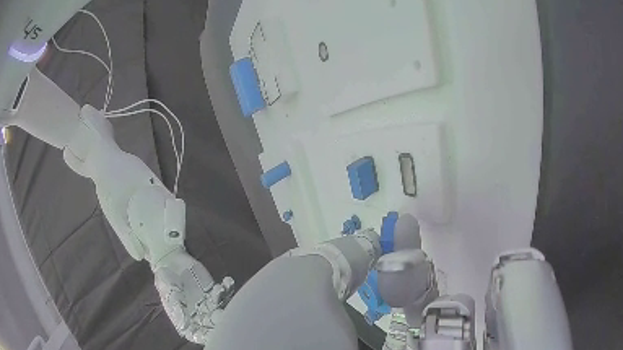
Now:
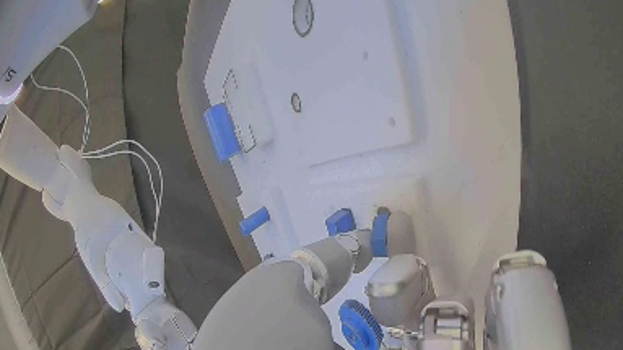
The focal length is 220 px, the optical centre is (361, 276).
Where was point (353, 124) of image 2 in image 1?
[379, 69]
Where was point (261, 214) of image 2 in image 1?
[281, 168]
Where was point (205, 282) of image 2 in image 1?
[223, 243]
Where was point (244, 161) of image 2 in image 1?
[267, 116]
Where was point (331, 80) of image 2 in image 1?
[358, 27]
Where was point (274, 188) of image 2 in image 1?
[296, 140]
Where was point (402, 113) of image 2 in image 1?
[427, 57]
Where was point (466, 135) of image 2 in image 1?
[489, 82]
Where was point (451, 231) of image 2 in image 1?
[472, 181]
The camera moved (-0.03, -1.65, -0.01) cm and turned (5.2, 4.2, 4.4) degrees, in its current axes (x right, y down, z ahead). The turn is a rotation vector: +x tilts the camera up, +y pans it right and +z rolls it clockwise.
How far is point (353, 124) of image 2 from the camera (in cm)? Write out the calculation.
In image 1: (379, 69)
Lens distortion: too large to triangulate
Depth by eye ≈ 11.5 cm
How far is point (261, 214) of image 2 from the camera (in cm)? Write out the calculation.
In image 1: (281, 168)
Lens distortion: too large to triangulate
Depth by eye ≈ 25.1 cm
